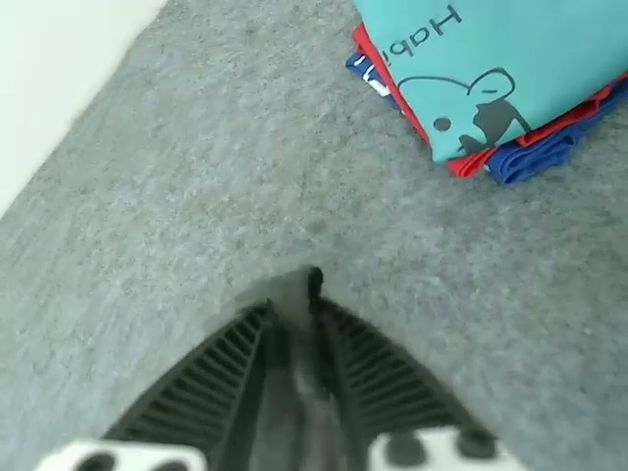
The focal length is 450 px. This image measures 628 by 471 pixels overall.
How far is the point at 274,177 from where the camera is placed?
0.920 ft

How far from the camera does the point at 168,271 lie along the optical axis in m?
0.279

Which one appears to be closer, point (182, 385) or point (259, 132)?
point (182, 385)

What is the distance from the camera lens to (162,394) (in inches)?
3.59

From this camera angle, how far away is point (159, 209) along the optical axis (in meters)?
0.289

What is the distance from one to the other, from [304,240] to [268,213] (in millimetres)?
29

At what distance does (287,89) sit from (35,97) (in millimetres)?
185

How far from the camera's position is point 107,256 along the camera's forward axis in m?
0.289

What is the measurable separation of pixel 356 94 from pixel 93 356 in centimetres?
23.1

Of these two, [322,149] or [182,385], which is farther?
[322,149]

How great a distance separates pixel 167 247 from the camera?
283 mm

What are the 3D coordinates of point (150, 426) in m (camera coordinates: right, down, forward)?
(-0.029, 0.036, 0.083)

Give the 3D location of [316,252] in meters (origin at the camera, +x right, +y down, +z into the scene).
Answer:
(0.007, 0.013, 0.265)

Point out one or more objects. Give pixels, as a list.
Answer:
- blue shirt (535, 162)
- teal shirt (510, 69)
- red shirt (392, 88)
- grey shirt (295, 287)

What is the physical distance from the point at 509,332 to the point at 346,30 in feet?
0.681

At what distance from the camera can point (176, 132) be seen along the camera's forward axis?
11.72 inches

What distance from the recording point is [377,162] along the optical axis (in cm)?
27.1
